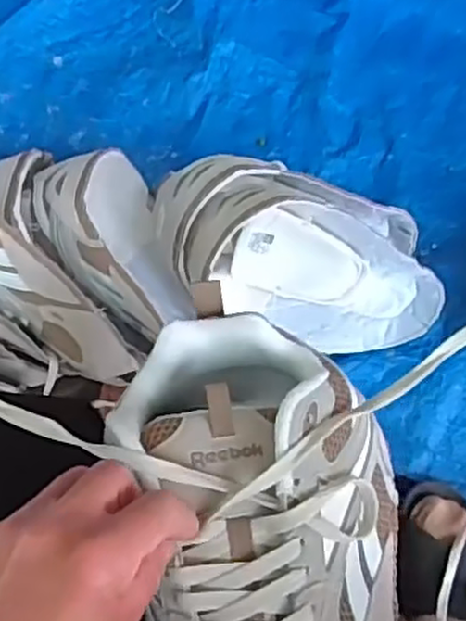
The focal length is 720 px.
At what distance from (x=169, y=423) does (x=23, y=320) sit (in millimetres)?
312

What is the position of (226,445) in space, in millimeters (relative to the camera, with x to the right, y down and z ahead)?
(-3, 64, 341)

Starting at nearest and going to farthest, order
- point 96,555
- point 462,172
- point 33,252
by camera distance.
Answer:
point 96,555
point 33,252
point 462,172

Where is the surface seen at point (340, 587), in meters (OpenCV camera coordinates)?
(0.049, 0.127, 0.329)

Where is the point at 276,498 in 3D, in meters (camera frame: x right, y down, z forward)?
(0.019, 0.083, 0.320)

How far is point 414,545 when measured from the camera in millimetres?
644

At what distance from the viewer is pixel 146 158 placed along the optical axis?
30.03 inches

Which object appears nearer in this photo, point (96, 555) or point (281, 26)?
point (96, 555)

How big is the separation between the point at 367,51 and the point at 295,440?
1.999 feet

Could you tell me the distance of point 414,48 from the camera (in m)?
0.806

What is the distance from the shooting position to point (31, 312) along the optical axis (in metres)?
0.618

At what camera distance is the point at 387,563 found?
1.175 feet

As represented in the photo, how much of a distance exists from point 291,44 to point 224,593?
0.658m

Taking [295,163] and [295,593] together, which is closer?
[295,593]

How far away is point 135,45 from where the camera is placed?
0.808 metres

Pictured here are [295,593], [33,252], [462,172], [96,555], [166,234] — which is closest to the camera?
[96,555]

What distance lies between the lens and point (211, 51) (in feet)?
2.606

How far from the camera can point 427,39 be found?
81.0 centimetres

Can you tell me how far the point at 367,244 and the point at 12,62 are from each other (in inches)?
16.94

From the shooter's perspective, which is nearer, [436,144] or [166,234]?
[166,234]

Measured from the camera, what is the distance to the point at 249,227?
27.31 inches

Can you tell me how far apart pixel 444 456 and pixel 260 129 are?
1.296ft

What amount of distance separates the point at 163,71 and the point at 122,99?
0.056 meters
